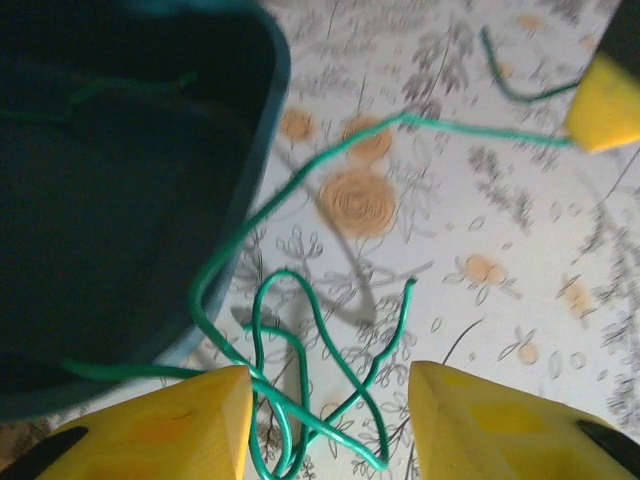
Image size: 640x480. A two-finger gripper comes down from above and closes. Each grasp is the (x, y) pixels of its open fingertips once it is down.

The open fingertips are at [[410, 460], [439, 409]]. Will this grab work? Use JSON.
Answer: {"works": false, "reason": "misses"}

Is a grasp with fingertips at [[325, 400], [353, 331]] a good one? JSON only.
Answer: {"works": true}

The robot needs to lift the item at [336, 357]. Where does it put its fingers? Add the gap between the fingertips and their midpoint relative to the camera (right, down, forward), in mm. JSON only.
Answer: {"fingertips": [[316, 398], [367, 343]], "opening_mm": 30, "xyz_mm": [8, 51, 153]}

